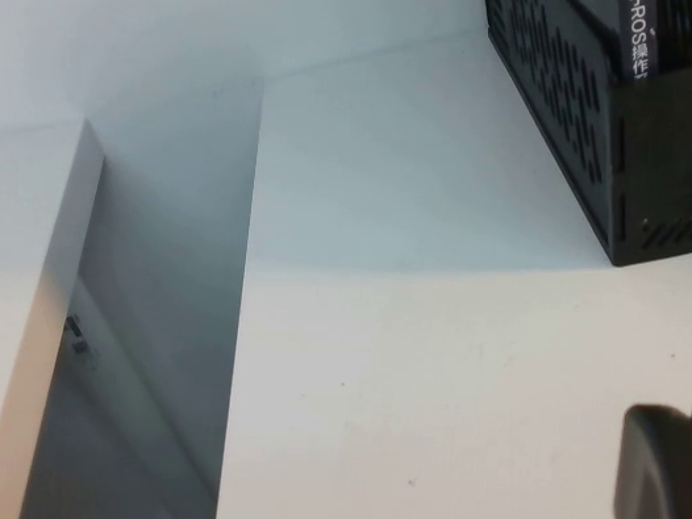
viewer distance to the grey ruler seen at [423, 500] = no grey ruler in this image
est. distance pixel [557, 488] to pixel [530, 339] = 7.5 cm
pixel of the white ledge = [30, 273]
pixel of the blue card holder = not in this picture
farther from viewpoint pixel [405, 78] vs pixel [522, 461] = pixel [405, 78]
